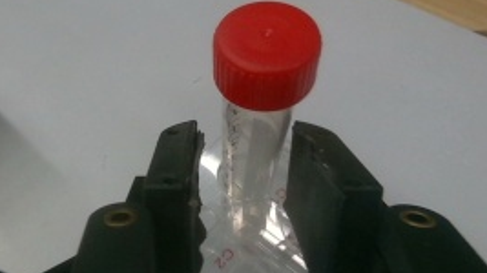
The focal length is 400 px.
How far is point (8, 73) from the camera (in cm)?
25.3
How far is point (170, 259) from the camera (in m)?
0.079
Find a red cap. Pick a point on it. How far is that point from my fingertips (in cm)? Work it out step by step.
Where the fingertips would meet: at (236, 157), depth ~ 11.2 cm
Red cap: at (267, 35), depth ~ 7.4 cm
Ahead = object depth - fingertip depth = 7.4 - 11.2 = -3.8 cm
Right of the fingertips ~ 0.3 cm
Down from the fingertips ~ -2.5 cm
Distance = sqrt(ahead**2 + right**2 + down**2) = sqrt((-3.8)**2 + 0.3**2 + (-2.5)**2) = 4.6 cm
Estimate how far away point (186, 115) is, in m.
0.226
